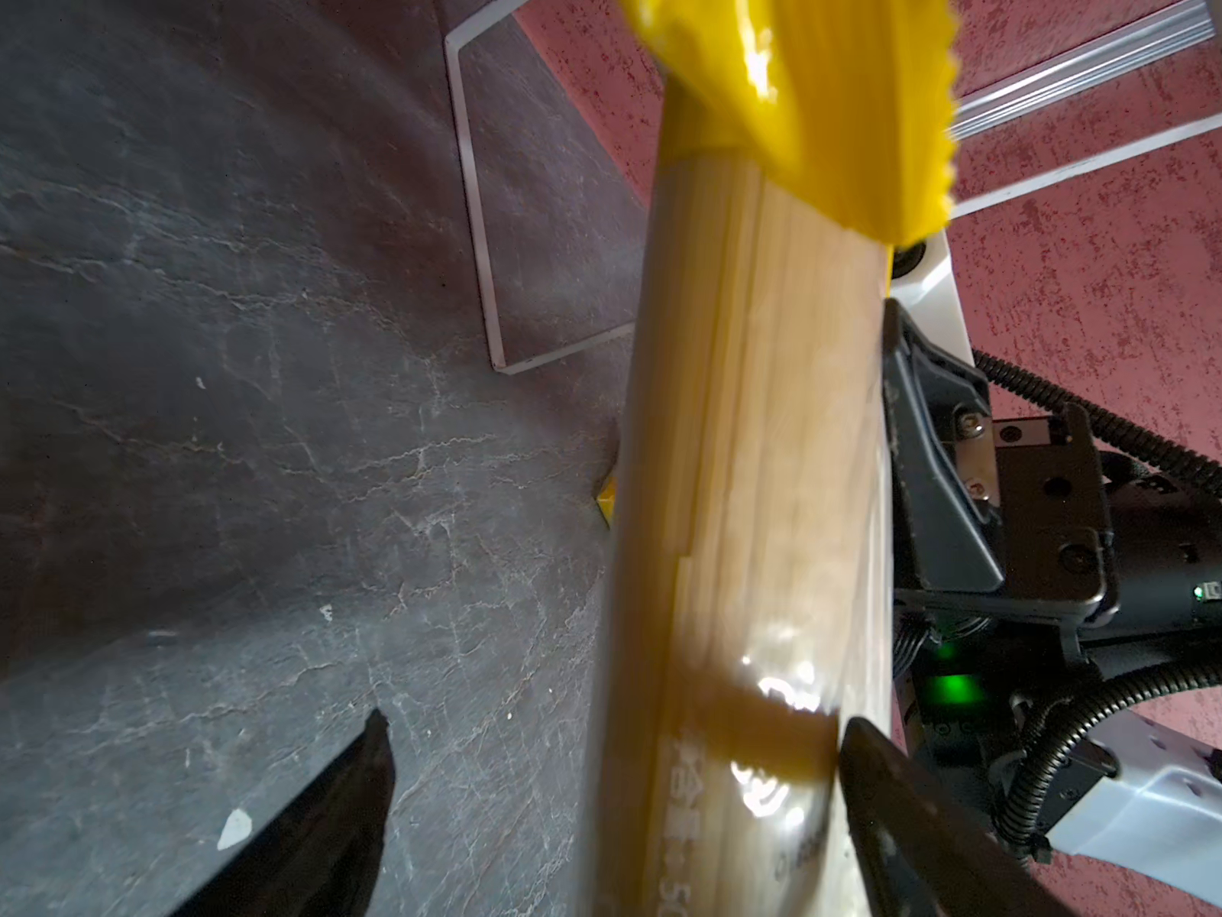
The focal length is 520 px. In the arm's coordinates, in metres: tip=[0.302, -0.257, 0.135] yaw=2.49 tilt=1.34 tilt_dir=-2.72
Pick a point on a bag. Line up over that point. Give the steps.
Bag: at (745, 556)
Spot straight below the gripper: (616, 746)
Offset right in the image ≈ -0.021 m, ignoring height (the point only appears right of the landing spot because of the viewpoint)
Offset up in the image ≈ 0.021 m
Image right, in the arm's axes = (cos(yaw), sin(yaw)) = (cos(2.49), sin(2.49)) = (-0.795, 0.606)
Image up, in the arm's axes = (-sin(yaw), cos(yaw)) = (-0.606, -0.795)
Move = offset right × image right + offset up × image up = -0.021 × (-0.795, 0.606) + 0.021 × (-0.606, -0.795) = (0.004, -0.029) m
Target = tip + move = (0.302, -0.257) + (0.004, -0.029) = (0.306, -0.286) m
Distance to move = √(0.004² + (-0.029)²) = 0.029 m
Lined up before the move (within 0.02 m)? 0.029 ≥ 0.02, so no
